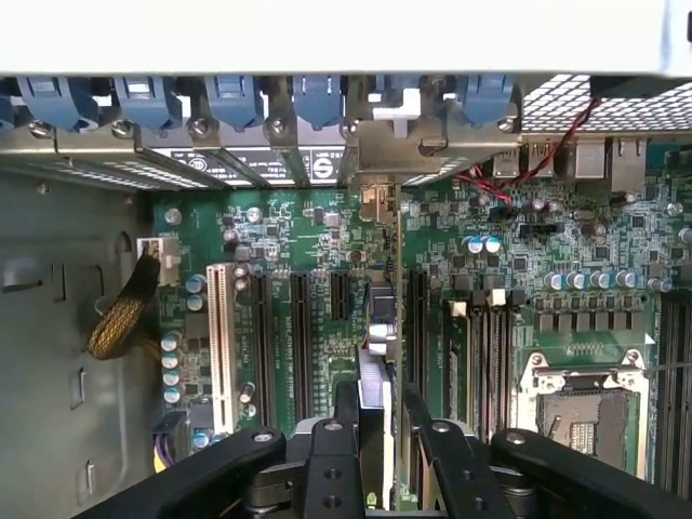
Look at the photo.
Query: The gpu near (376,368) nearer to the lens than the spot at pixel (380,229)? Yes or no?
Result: yes
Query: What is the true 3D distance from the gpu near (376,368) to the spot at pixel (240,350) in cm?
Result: 10.4 cm
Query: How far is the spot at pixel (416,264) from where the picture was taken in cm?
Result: 22.7 cm
